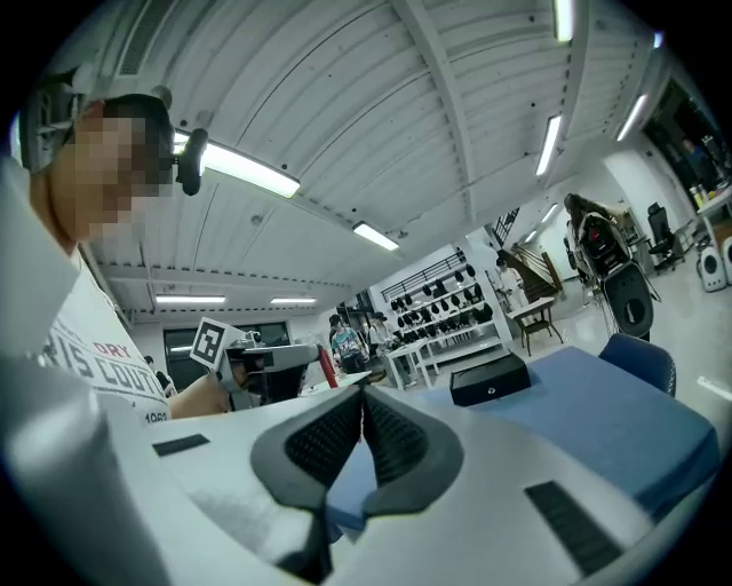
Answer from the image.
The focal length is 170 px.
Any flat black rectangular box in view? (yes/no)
yes
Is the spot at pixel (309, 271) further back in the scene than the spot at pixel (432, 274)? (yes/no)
no
